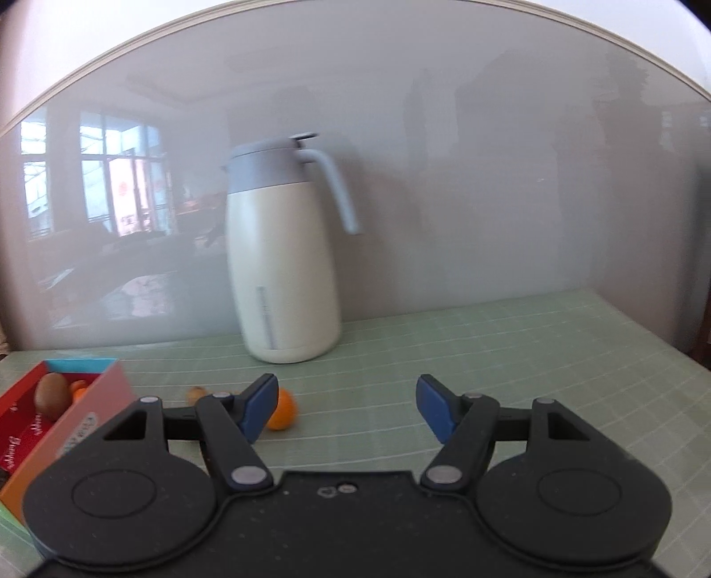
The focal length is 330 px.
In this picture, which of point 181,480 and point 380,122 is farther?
point 380,122

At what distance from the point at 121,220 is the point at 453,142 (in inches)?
21.60

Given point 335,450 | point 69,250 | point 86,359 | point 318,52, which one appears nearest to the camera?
point 335,450

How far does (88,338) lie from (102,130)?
402mm

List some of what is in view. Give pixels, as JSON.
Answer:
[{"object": "box", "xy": [66, 418]}, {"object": "mandarin", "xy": [281, 408]}]

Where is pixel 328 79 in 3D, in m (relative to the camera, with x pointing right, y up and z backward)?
(-0.030, 0.322, -0.399)

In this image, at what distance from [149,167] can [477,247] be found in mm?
535

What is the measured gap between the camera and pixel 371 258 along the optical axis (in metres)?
0.486

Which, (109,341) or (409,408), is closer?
(409,408)

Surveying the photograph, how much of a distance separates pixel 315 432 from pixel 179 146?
0.449 metres

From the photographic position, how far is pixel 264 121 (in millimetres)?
417

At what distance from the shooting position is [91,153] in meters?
0.408

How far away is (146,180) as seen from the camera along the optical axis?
435 millimetres

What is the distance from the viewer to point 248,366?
0.397 metres

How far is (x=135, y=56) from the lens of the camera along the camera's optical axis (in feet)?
1.162

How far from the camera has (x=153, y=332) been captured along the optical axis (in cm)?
51.6

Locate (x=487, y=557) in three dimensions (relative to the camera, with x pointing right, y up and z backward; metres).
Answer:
(0.021, -0.038, -0.036)

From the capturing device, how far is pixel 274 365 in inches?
15.48
